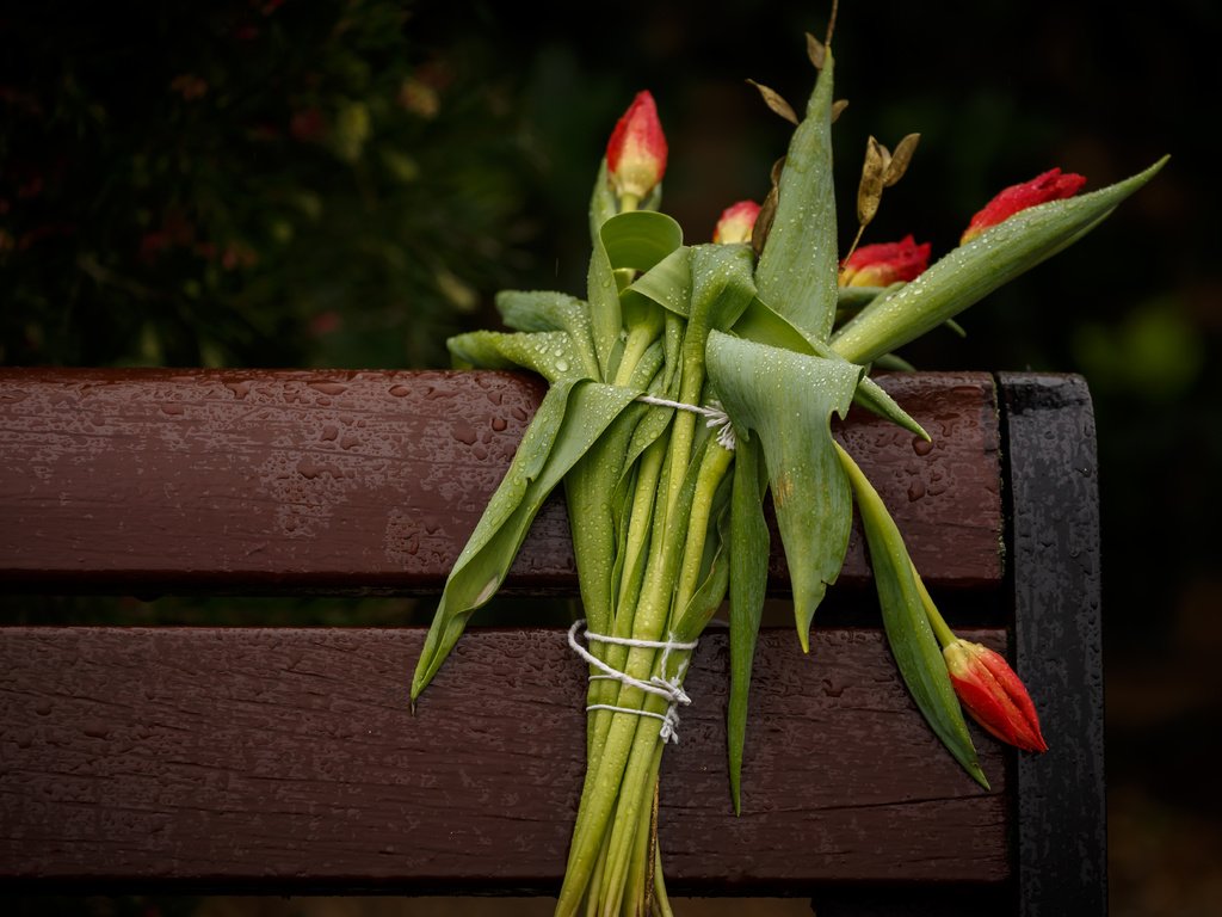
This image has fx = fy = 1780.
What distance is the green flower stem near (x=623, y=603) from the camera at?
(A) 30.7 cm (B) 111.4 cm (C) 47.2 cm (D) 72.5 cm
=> D
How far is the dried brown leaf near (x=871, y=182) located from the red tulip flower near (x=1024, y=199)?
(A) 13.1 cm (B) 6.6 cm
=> B
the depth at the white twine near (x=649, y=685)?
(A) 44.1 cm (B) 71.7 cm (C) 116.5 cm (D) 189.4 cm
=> B
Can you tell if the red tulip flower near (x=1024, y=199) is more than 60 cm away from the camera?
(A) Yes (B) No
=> A
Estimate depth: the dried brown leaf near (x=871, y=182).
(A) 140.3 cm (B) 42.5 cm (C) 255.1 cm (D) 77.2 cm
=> D
